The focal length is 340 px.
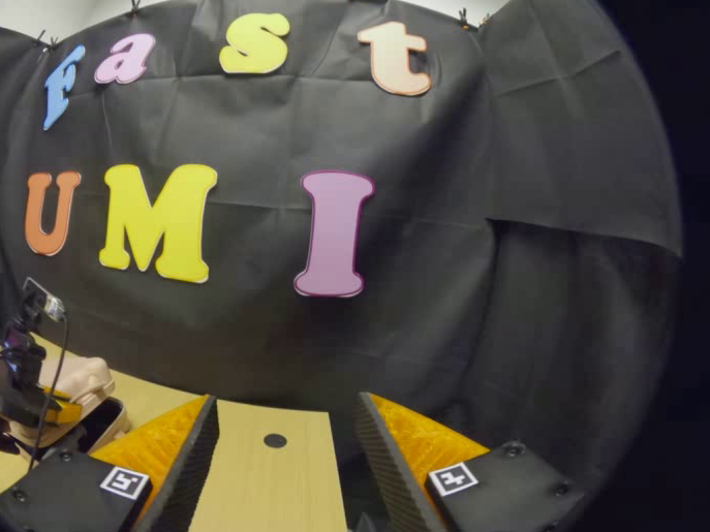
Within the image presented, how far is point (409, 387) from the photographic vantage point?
84.3 centimetres

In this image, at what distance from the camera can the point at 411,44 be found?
778 mm

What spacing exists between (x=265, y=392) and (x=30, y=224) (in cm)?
94.7

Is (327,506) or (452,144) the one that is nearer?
(327,506)

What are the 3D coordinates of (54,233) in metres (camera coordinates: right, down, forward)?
(-0.863, -0.124, 0.698)

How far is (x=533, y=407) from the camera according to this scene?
708 millimetres

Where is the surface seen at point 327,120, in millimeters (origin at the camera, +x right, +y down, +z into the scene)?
(-50, -398, 748)

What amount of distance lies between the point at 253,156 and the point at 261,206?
0.456 ft

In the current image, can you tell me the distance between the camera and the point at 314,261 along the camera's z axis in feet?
2.396

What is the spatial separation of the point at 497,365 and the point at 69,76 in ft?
5.566

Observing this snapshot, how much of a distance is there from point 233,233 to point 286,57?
0.558 m

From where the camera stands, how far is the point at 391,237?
2.604 ft

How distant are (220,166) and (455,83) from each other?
68.8 centimetres

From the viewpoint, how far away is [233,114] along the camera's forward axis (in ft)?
2.356

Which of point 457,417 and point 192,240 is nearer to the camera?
point 192,240

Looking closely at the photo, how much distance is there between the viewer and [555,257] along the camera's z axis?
0.726 meters

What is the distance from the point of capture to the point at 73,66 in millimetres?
652

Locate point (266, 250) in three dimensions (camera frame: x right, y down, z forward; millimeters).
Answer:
(-192, -41, 724)

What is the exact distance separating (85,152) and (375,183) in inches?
32.94

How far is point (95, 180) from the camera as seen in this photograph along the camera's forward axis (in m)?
0.708
